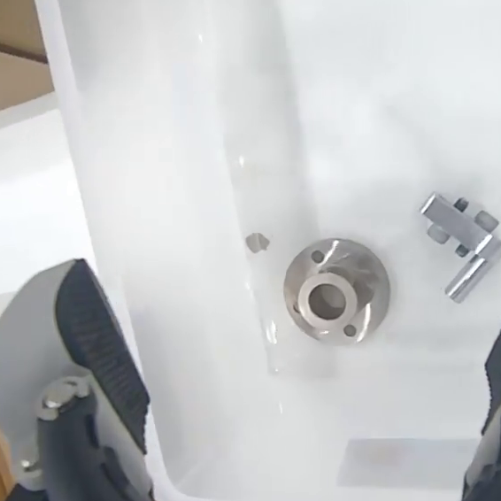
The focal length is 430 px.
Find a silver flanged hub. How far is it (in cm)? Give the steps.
Position in the image: (335, 289)
Opposite edges: (284, 281), (389, 300)
Apparent size = sqrt((389 - 284)**2 + (300 - 281)**2) = 107 px
Physical size ~ 5.5 cm
Depth = focal length * physical size / apparent size = 430 * 5.5 / 107 = 22.1 cm
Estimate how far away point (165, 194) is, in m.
0.22
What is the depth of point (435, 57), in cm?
19.3
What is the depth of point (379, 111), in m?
0.21
